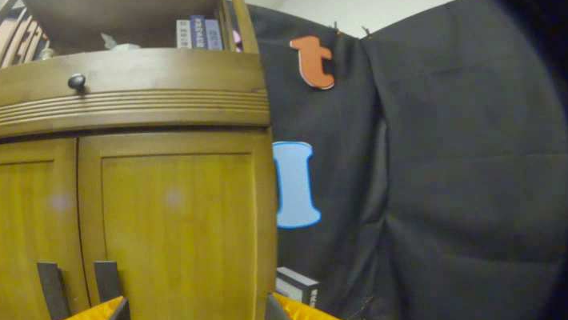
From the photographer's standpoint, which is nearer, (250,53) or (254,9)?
(250,53)

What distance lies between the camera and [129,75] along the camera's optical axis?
0.34 m

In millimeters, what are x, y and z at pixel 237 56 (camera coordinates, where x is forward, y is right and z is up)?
(442, -71, 220)

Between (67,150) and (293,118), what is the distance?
89.4cm

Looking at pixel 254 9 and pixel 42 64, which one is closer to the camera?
pixel 42 64

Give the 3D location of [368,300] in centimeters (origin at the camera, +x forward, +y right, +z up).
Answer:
(96.3, 44.1, -66.5)

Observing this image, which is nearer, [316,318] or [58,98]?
[316,318]

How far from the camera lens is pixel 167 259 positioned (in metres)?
0.32

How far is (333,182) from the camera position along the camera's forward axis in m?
1.06

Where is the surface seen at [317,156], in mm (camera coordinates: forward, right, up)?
(1069, 140, 19)

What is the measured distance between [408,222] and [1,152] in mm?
1237

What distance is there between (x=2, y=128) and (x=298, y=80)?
1.11 m

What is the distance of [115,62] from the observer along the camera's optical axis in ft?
1.09

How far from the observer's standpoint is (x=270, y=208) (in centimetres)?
40.1

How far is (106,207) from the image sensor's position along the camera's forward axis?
28.9 centimetres

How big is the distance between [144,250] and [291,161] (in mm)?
713

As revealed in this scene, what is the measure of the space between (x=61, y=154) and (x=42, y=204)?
0.09m

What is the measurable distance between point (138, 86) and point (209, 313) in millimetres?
432

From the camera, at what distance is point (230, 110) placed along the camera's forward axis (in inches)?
15.74

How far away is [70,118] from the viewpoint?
27.8 centimetres

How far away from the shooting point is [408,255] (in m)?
0.89

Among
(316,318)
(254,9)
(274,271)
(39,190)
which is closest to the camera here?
(316,318)

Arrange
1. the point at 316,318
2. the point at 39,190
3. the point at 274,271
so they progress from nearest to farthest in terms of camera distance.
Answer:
the point at 316,318, the point at 39,190, the point at 274,271
